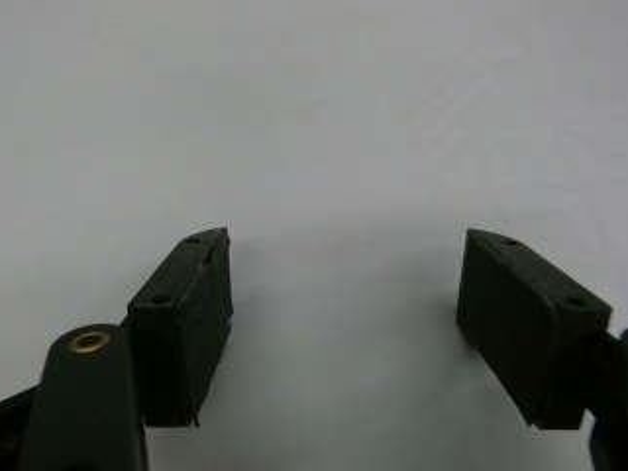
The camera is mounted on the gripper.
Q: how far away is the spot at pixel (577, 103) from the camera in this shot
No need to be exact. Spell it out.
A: six inches
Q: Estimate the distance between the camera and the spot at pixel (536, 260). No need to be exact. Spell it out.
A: three inches
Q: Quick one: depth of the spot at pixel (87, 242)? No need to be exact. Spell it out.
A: five inches
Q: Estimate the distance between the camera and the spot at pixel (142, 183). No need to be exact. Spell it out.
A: five inches
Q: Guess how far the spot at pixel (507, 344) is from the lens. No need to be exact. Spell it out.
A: three inches
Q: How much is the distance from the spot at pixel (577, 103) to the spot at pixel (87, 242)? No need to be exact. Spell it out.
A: seven inches
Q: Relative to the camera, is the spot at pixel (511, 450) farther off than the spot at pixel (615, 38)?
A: no
